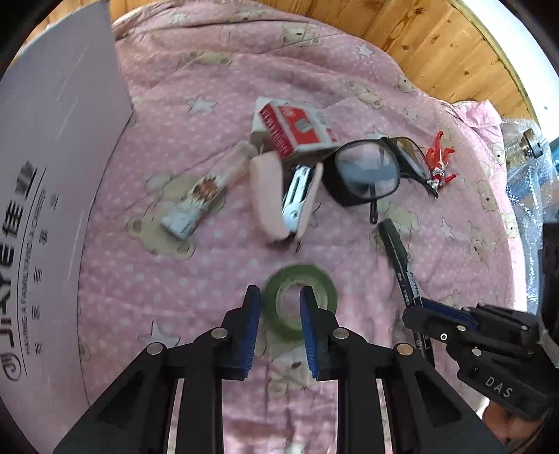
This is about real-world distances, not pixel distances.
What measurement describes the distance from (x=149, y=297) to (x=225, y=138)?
0.127m

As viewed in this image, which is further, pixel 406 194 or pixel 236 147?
pixel 406 194

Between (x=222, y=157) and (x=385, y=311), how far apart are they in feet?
0.550

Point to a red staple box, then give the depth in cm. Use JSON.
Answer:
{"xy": [293, 127], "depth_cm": 11.8}

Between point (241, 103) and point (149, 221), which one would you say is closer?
point (149, 221)

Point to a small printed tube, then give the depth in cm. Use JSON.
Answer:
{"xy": [198, 190], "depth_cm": 12.7}

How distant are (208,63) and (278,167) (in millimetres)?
154

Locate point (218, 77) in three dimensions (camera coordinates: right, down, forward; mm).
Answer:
(-59, -155, 161)

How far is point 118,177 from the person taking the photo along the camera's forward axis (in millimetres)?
123

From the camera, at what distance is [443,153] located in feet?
0.743

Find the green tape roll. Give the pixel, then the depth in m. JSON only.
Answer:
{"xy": [300, 272], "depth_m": 0.133}

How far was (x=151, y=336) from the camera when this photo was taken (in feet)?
0.345

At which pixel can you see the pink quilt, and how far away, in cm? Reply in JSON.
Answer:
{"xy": [167, 286], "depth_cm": 11.7}

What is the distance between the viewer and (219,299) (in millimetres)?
122

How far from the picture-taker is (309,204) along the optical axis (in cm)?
13.1

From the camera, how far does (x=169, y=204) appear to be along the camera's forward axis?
129 millimetres

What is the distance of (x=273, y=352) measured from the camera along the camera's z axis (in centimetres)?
12.1

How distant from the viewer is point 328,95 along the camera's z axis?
18.6 centimetres

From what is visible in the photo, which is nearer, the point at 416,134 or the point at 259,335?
the point at 259,335

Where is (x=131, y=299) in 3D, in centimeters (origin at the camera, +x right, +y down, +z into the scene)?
(-9.4, 4.0, 10.8)

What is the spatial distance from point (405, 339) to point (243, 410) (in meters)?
0.139

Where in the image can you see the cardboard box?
[52, 167]

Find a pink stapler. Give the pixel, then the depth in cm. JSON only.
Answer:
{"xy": [283, 202], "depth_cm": 12.8}
